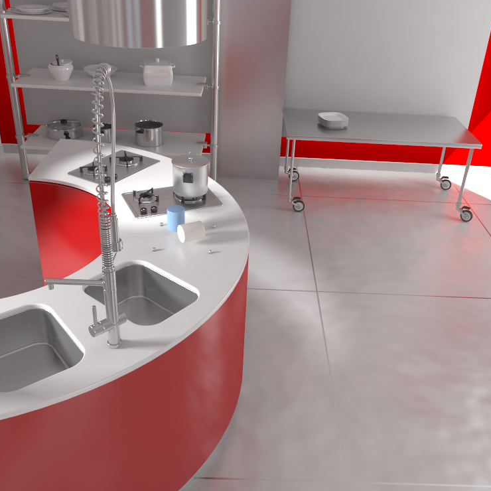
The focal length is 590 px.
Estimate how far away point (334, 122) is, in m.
4.854
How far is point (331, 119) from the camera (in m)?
4.849
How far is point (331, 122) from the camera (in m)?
4.859
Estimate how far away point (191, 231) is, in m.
2.585
